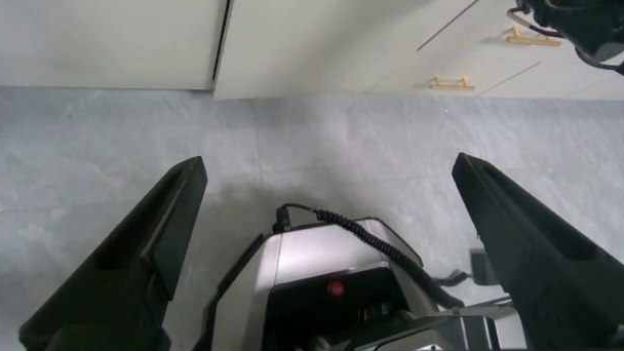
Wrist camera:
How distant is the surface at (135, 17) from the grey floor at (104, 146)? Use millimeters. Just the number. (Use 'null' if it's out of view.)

372

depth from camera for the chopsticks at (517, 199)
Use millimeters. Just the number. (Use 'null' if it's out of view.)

null

